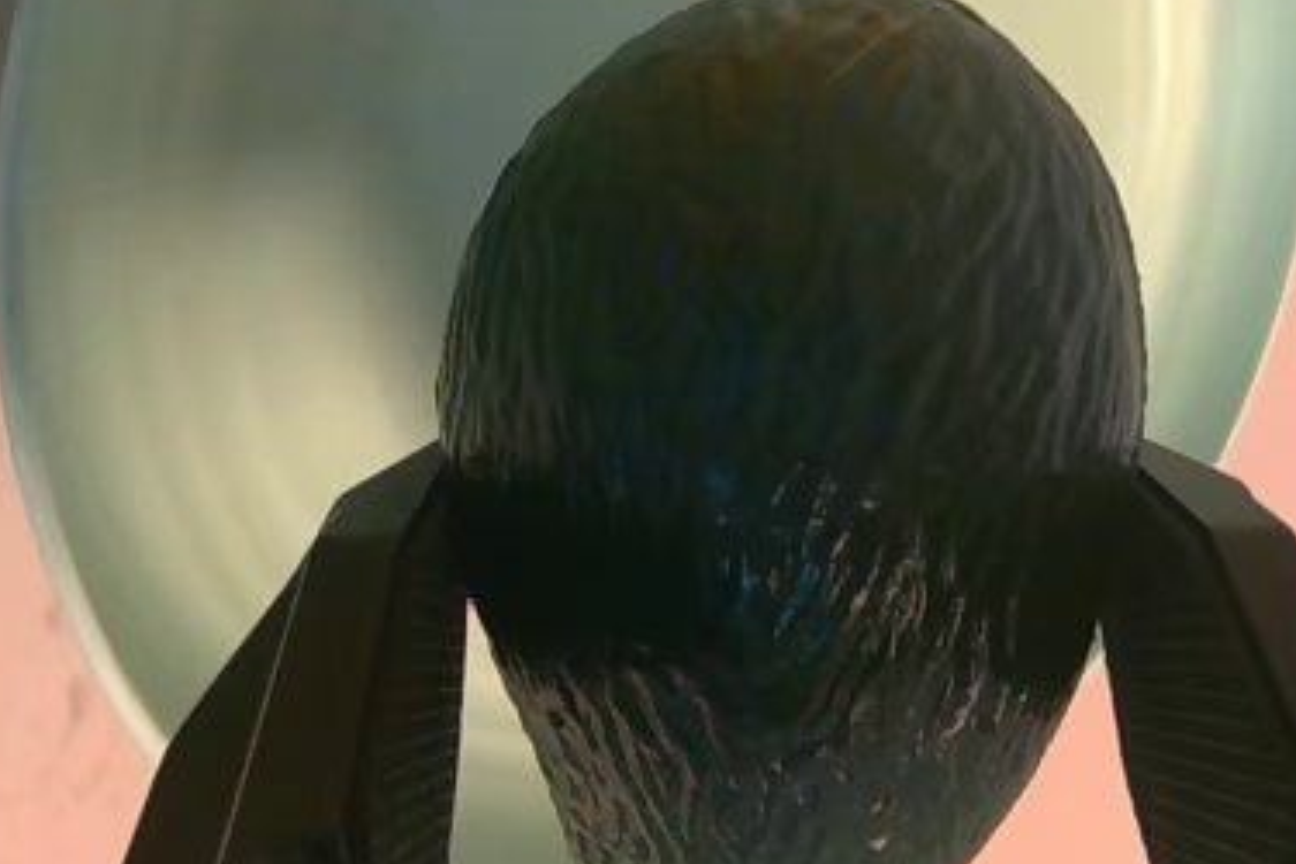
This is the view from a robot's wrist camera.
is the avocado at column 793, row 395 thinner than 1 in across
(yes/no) no
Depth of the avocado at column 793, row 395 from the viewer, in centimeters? around 9.0 cm
